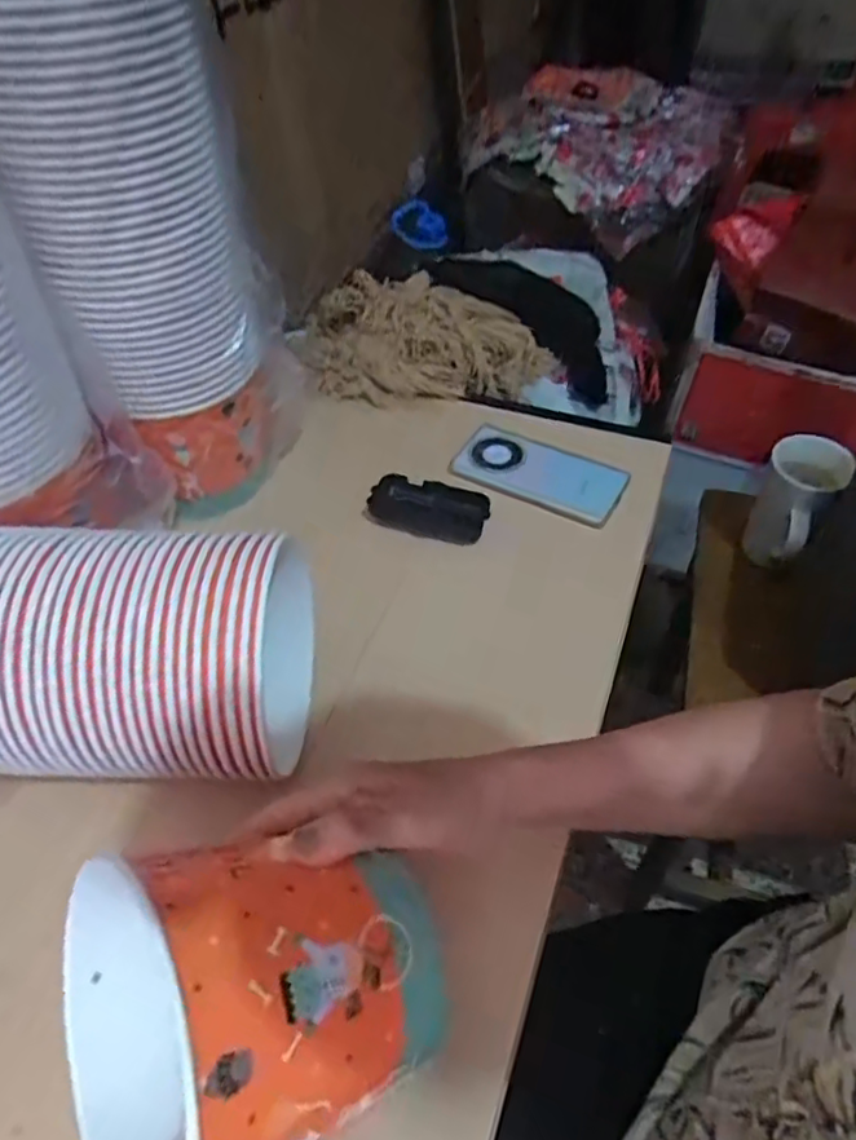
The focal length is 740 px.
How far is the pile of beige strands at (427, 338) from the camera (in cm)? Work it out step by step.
Edges: (300, 355), (556, 362)
Real size across the line of sight ~ 29.4 cm
Size in the image = sqrt((556 - 300)**2 + (362 - 355)**2) = 256 px
Distance = focal length * real size / size in the image = 740 * 29.4 / 256 = 85.0 cm
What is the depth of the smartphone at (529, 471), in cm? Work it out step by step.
Edges: (464, 446), (618, 503)
Real size across the line of sight ~ 16.3 cm
Size in the image = sqrt((618 - 464)**2 + (503 - 446)**2) = 164 px
Distance = focal length * real size / size in the image = 740 * 16.3 / 164 = 73.5 cm
